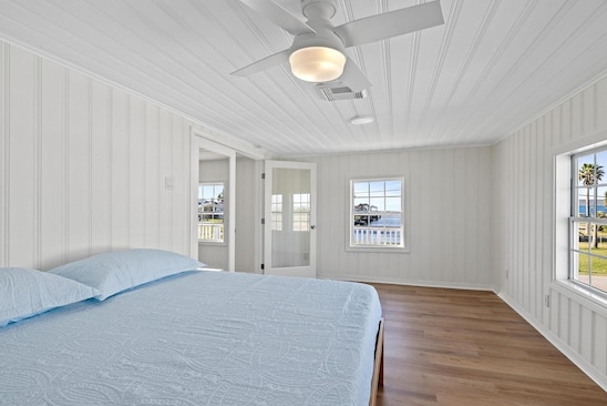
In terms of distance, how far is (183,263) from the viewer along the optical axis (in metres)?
2.46

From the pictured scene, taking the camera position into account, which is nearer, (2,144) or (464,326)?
(2,144)

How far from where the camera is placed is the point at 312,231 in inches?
208

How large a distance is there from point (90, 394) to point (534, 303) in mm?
4088

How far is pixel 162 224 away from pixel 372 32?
2.55m

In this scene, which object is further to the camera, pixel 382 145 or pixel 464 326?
pixel 382 145

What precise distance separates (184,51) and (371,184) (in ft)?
13.2

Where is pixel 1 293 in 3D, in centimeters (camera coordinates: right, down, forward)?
(-138, 41, 133)

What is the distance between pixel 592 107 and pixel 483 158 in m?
2.56

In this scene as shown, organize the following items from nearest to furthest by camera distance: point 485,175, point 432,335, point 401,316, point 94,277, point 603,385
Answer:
point 94,277 < point 603,385 < point 432,335 < point 401,316 < point 485,175

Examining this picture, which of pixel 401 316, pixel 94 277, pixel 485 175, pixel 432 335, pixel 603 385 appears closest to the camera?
pixel 94 277

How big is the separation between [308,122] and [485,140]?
9.35ft

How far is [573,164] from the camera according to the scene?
2.79 meters

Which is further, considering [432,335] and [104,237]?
[432,335]

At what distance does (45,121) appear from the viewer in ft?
6.58

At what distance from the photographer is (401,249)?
512 centimetres

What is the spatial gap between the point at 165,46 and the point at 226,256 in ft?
9.59

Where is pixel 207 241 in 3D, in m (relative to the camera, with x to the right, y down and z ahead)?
(-1.43, 0.58, 4.37)

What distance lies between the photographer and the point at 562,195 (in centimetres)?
282

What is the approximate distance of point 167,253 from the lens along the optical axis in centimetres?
248

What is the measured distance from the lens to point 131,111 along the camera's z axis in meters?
2.64

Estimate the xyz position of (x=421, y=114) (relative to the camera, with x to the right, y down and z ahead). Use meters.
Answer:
(1.29, -0.96, 3.25)

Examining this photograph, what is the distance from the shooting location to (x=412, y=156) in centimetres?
513
